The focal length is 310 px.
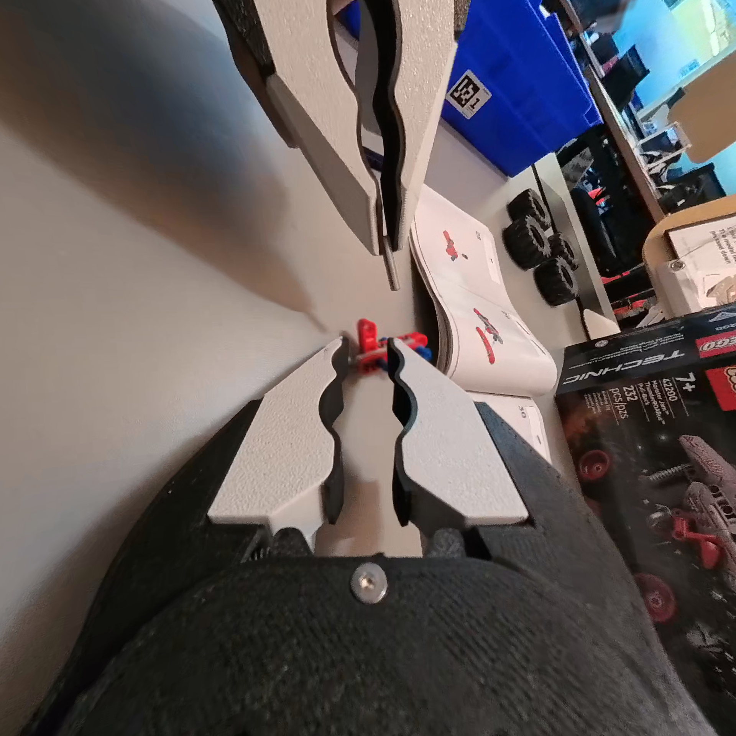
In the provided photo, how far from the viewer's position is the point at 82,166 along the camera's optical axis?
0.384 ft

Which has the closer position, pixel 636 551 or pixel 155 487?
pixel 155 487

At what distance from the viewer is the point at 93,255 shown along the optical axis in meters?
0.111

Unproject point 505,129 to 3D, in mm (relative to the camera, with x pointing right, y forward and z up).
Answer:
(159, 355, 274)

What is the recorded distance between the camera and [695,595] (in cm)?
21.6

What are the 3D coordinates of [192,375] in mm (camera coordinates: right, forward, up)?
(-67, 118, -3)

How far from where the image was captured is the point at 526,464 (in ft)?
0.243

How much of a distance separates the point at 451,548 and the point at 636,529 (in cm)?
28.6

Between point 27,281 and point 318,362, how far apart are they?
9.5 cm

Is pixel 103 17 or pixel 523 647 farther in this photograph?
pixel 103 17

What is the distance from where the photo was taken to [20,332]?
0.307ft

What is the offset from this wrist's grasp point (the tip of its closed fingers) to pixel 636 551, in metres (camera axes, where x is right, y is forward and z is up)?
(0.210, 0.090, -0.158)

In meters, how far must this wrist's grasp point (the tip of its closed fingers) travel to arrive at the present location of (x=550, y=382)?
0.177

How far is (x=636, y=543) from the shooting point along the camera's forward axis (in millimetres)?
243

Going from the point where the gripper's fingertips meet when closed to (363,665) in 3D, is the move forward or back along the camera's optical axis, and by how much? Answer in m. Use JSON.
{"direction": "back", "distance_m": 0.111}

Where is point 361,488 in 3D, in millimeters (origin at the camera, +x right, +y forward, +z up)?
(-3, 146, -57)

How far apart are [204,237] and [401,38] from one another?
10.3cm

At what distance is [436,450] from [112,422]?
10.2 cm

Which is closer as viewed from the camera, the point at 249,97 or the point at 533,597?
the point at 533,597

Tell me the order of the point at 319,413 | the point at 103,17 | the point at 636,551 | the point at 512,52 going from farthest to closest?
the point at 512,52 → the point at 636,551 → the point at 103,17 → the point at 319,413

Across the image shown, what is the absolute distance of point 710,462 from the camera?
21.5cm

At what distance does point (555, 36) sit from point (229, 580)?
0.646 m

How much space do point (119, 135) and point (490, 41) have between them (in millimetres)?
326

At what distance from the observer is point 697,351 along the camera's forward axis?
235mm

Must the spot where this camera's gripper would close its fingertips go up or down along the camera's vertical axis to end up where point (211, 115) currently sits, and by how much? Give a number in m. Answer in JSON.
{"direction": "up", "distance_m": 0.116}

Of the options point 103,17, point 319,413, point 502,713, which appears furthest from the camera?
point 103,17

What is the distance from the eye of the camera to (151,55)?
0.489 feet
